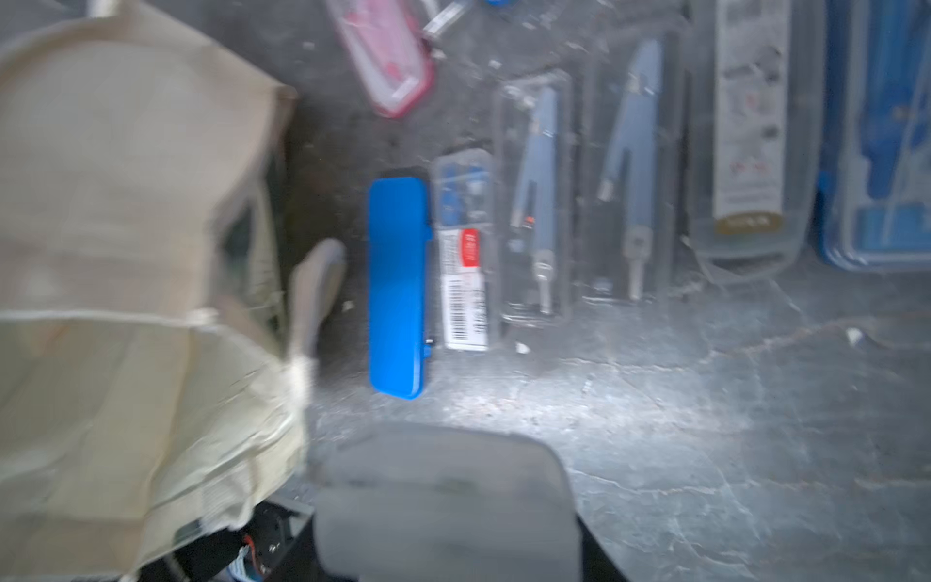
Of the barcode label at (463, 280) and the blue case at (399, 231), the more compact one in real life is the barcode label.
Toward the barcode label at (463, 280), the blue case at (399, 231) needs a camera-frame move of 5.2 centimetres to the right, 3.7 centimetres down and 1.0 centimetres back.
